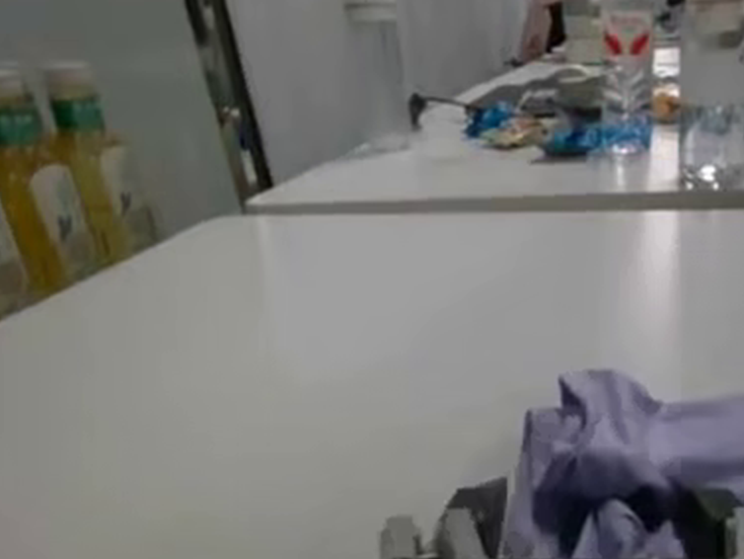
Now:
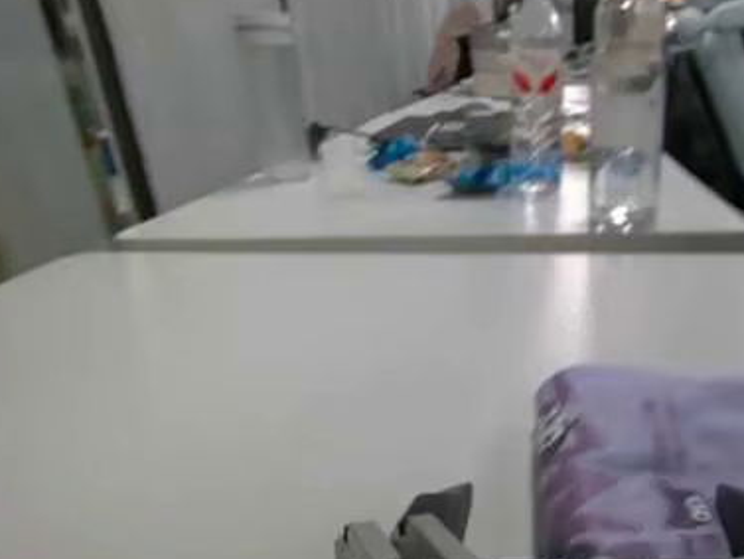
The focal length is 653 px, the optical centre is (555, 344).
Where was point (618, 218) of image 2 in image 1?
[708, 175]
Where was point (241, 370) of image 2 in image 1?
[360, 313]
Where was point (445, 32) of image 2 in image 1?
[537, 0]
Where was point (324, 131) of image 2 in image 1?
[424, 102]
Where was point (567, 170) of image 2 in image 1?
[657, 132]
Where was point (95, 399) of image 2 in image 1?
[241, 336]
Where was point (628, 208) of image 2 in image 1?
[717, 166]
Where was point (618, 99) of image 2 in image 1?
[708, 56]
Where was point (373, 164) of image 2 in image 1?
[470, 132]
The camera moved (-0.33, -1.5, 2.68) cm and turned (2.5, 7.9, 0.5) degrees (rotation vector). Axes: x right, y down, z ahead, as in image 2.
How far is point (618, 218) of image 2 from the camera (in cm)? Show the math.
Same point in image 1: (708, 175)
Lens distortion: small
With the camera's turn undone = (708, 175) rotated by (-2.5, -7.9, -0.5) degrees = (613, 208)
Disparity in y = 208 - 218 = -10 px
Pixels from centre = 208 - 344 = -136 px
Depth = (focal length * move down - pixels from centre * move ahead) / disparity = (653 * (-1.5) - (-136) * 2.68) / (-10) = (-979.5 - (-364.48)) / (-10) = -615.02 / (-10) = 61.5 cm
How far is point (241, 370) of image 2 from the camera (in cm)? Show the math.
Same point in image 1: (360, 313)
Lens distortion: small
With the camera's turn undone = (360, 313) rotated by (-2.5, -7.9, -0.5) degrees = (257, 343)
Disparity in y = 343 - 370 = -27 px
Pixels from centre = 343 - 344 = -1 px
Depth = (focal length * move down - pixels from centre * move ahead) / disparity = (653 * (-1.5) - (-1) * 2.68) / (-27) = (-979.5 - (-2.68)) / (-27) = -976.82 / (-27) = 36.2 cm
